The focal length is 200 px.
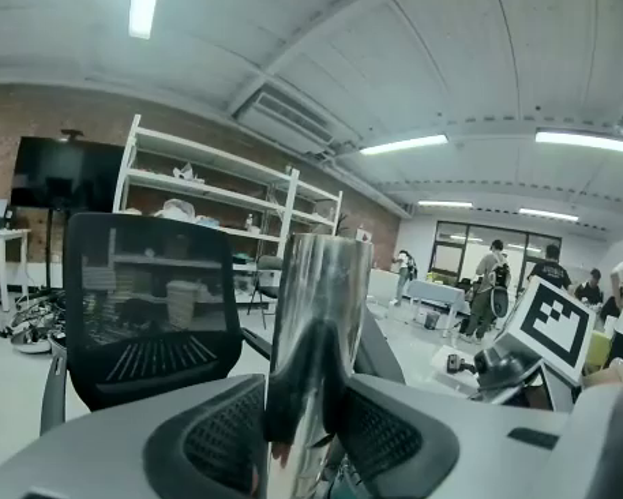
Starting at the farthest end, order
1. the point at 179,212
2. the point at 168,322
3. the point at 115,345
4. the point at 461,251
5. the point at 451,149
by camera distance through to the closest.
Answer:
1. the point at 461,251
2. the point at 451,149
3. the point at 179,212
4. the point at 168,322
5. the point at 115,345

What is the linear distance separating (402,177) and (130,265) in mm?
5448

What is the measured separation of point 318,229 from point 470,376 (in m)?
3.694

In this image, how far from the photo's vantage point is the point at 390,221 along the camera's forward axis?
655.9cm

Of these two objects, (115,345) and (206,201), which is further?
(206,201)

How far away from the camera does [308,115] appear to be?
9.485 feet

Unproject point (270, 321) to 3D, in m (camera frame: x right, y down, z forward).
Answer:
(-0.527, 0.921, 2.529)

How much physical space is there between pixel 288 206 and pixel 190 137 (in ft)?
5.808

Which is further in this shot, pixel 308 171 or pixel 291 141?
pixel 308 171

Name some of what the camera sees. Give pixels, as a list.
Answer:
- wand [310, 337]

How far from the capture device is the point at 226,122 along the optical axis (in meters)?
2.817

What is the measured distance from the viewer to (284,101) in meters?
2.574

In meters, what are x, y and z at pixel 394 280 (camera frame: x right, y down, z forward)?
(1.149, 0.405, 2.740)

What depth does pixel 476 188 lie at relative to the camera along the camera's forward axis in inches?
152.55

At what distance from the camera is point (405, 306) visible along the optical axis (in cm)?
545.1

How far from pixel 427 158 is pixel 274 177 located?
2.909 m

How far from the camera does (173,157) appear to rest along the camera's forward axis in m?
2.421

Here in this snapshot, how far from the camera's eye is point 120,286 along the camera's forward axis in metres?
0.415
